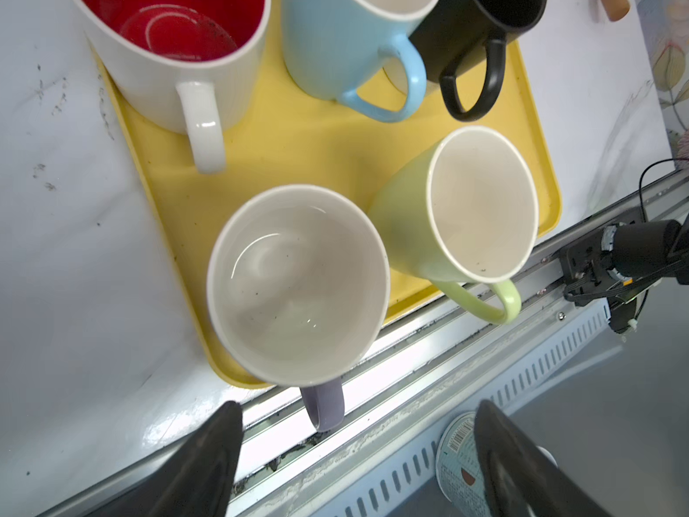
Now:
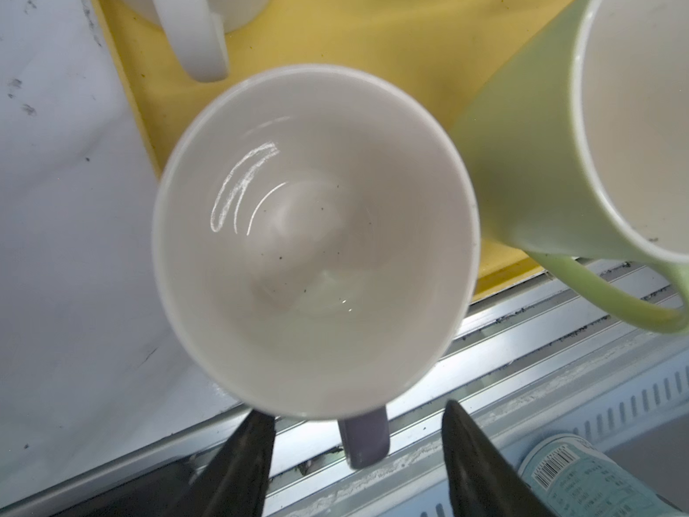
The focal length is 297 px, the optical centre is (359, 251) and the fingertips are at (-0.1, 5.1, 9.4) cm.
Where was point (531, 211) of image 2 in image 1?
[420, 257]
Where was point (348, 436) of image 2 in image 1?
[315, 406]
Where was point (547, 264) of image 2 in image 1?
[442, 287]
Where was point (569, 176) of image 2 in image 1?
[432, 241]
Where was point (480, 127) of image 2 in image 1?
[389, 205]
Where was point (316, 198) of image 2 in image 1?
[283, 248]
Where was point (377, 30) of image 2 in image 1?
[322, 130]
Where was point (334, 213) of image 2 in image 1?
[296, 259]
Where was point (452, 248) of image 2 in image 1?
[374, 283]
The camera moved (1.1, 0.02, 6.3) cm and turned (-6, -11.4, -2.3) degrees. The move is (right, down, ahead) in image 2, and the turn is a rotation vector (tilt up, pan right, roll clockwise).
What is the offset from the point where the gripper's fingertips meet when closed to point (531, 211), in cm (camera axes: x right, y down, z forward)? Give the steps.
Match in image 1: (420, 257)
Lens distortion: small
Without the rotation = (420, 257) rotated by (6, 11.4, 2.3) degrees = (486, 229)
Disparity in x = 486 - 531 = -45 px
Pixels from centre = 486 - 359 = 127 px
Depth = (focal length * move right - pixels from centre * move ahead) / disparity = (297 * 1.1 - 127 * 6.3) / (-45) = (326.7 - 800.1) / (-45) = -473.4 / (-45) = 10.5 cm
Right of the camera = (x - centre x) * depth / focal length = (531 - 359) * 10.5 / 297 = 6.1 cm
Down from the camera = (y - centre y) * depth / focal length = (211 - 251) * 10.5 / 297 = -1.4 cm
Offset = (right, down, depth) - fingertips = (6.1, -1.4, 10.5) - (-0.1, 5.1, 9.4) = (6.2, -6.5, 1.1) cm
Is that point where the fingertips would close? no
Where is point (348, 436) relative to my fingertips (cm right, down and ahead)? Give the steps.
Match in image 1: (315, 406)
Lens distortion: small
Without the rotation = (315, 406) rotated by (6, 11.4, 2.3) degrees = (370, 366)
Disparity in y = 366 - 436 = -70 px
Pixels from centre = 366 - 251 = 115 px
Depth = (focal length * move down - pixels from centre * move ahead) / disparity = (297 * 0.02 - 115 * 6.3) / (-70) = (5.94 - 724.5) / (-70) = -718.56 / (-70) = 10.3 cm
Right of the camera: about -0.4 cm
Down from the camera: about 6.0 cm
Offset = (right, down, depth) - fingertips = (-0.4, 6.0, 10.3) - (-0.1, 5.1, 9.4) = (-0.3, 0.9, 0.9) cm
Is that point where the fingertips would close? maybe
